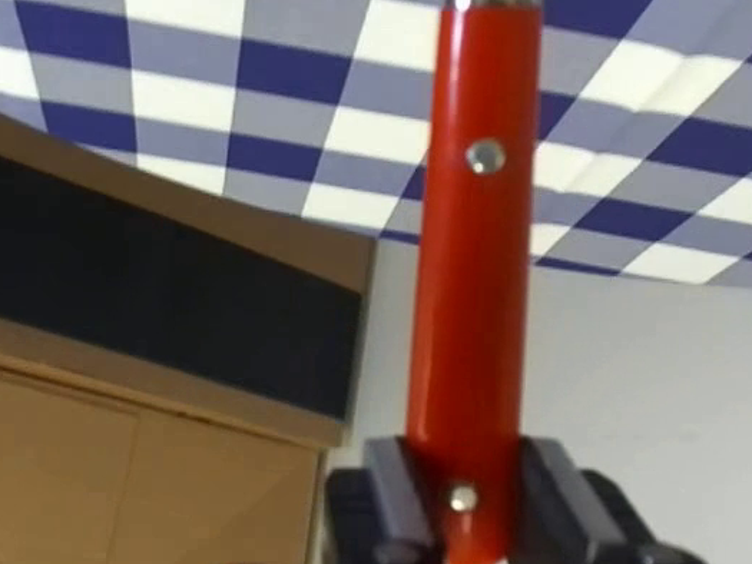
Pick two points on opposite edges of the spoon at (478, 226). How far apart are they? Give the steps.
Actual size ≈ 1.6 cm
Edge pixels: (419, 223), (531, 230)
Size in the image = √((531 − 419)² + (230 − 223)²) = 112 px
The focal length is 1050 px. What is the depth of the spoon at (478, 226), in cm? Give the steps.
Distance from the camera = focal length × actual size / size in the image = 1050 × 1.6 / 112 = 15.0 cm
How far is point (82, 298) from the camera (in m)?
1.007
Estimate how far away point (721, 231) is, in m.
0.502
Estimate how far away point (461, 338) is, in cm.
15.5
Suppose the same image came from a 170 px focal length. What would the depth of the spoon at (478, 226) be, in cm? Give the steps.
Distance from the camera = focal length × actual size / size in the image = 170 × 1.6 / 112 = 2.4 cm
